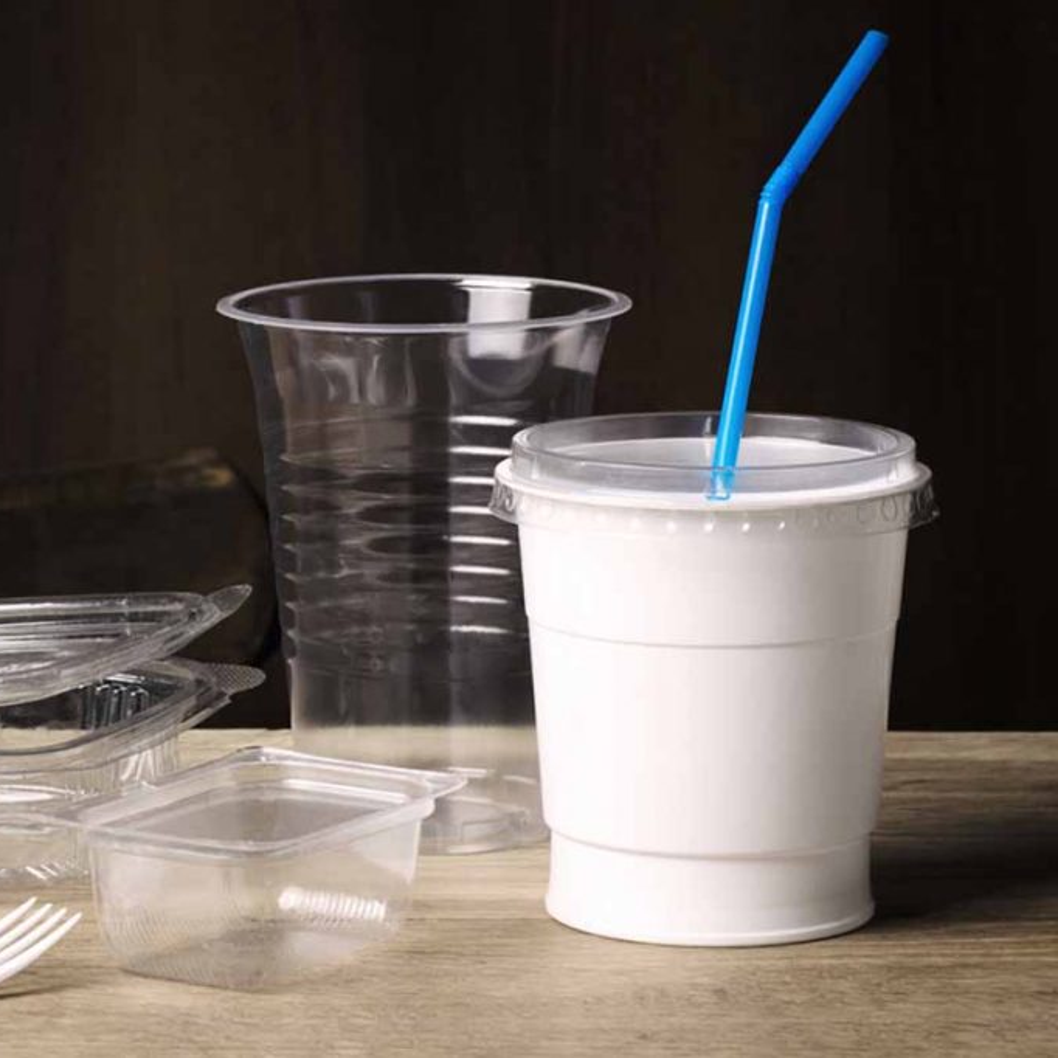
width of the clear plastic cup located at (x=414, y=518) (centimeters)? About 7.9 cm.
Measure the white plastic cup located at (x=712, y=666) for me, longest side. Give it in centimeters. Estimated 11.1 cm.
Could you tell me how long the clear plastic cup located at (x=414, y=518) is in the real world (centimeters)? Probably 13.4 cm.
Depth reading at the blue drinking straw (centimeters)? Close to 72.9 cm.
